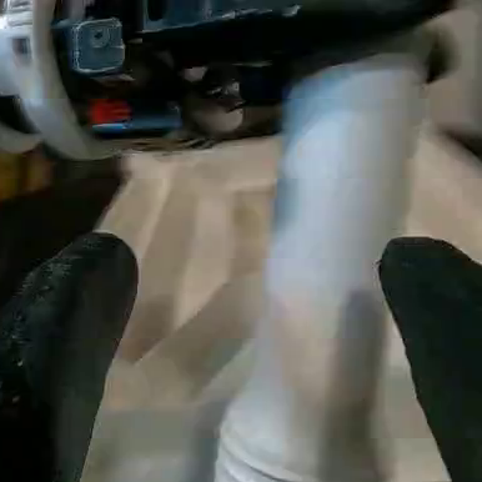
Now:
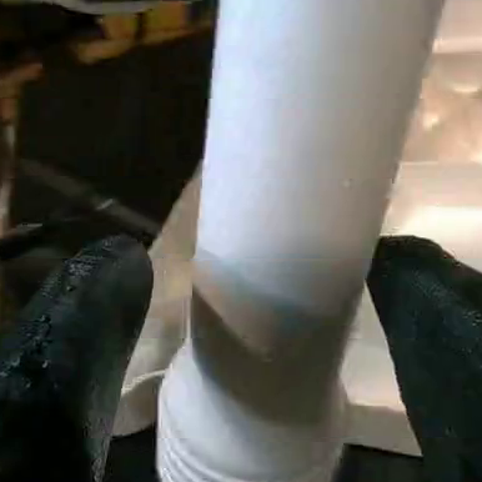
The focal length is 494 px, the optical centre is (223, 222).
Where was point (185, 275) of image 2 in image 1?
hidden
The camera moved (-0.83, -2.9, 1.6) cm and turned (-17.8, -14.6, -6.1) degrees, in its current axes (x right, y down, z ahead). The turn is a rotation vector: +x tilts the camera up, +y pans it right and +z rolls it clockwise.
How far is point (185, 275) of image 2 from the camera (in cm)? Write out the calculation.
Match in image 1: hidden, so can't triangulate
Depth by eye ~ 26.9 cm
